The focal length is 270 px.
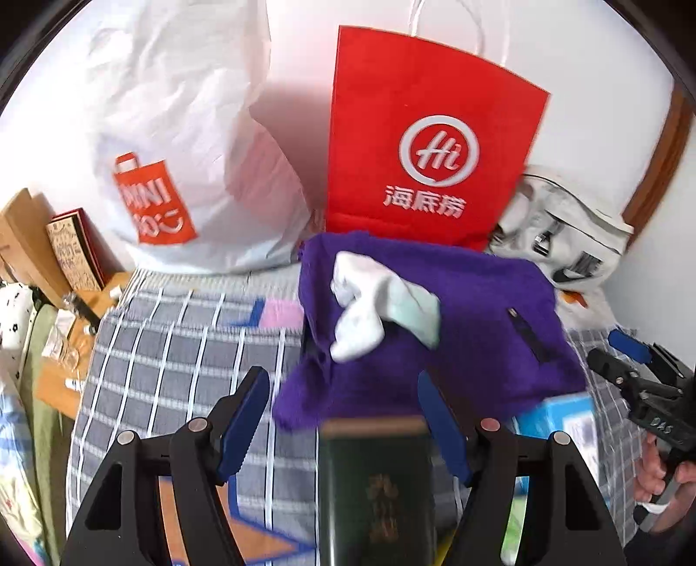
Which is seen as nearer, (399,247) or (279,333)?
(279,333)

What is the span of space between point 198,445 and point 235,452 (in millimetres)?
13

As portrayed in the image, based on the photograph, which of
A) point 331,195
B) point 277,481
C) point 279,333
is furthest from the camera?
point 331,195

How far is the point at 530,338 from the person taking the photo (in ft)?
0.96

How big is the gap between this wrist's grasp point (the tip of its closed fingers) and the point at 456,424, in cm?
6.8

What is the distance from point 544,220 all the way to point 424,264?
8.04 inches

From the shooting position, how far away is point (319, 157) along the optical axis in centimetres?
33.4

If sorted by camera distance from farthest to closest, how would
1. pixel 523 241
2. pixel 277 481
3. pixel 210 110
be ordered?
pixel 523 241, pixel 277 481, pixel 210 110

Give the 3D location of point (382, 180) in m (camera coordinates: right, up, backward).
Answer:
(0.042, 0.132, -0.267)

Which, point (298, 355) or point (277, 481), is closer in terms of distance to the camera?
point (277, 481)

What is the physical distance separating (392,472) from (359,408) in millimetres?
67

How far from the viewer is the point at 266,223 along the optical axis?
0.26m

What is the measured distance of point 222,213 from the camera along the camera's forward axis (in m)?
0.20

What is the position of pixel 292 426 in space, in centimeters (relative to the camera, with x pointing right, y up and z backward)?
(-4.1, -9.9, -19.4)

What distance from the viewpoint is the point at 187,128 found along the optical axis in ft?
0.45

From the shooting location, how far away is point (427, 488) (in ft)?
0.47

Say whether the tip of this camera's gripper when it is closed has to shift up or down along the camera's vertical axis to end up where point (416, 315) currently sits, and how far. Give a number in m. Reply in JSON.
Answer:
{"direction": "up", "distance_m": 0.022}

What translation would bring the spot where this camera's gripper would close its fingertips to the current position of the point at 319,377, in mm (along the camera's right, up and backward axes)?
(-21, -30, -97)

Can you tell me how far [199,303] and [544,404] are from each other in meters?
0.38

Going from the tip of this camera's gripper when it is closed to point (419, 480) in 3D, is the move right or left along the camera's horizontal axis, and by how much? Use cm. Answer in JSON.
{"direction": "right", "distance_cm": 5.1}

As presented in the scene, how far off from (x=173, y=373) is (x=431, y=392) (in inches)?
9.65

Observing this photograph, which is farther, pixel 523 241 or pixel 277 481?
pixel 523 241

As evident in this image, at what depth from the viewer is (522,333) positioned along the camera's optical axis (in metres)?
0.30

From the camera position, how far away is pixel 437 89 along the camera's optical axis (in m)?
0.18

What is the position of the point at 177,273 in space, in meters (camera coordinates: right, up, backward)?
(-0.207, 0.036, -0.286)

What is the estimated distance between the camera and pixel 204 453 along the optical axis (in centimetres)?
6.3
